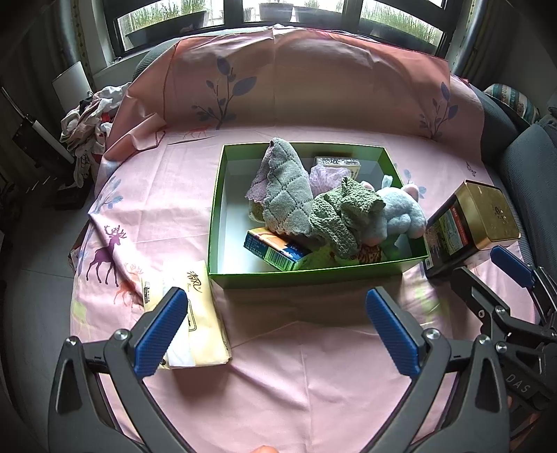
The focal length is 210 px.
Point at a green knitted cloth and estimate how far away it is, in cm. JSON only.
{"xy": [341, 211], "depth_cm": 23.1}
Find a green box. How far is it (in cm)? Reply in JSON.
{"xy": [233, 266], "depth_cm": 28.8}
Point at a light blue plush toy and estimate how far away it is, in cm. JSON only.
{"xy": [401, 216], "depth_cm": 22.8}
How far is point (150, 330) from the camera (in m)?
0.07
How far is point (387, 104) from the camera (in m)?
0.43
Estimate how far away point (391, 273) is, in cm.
27.4
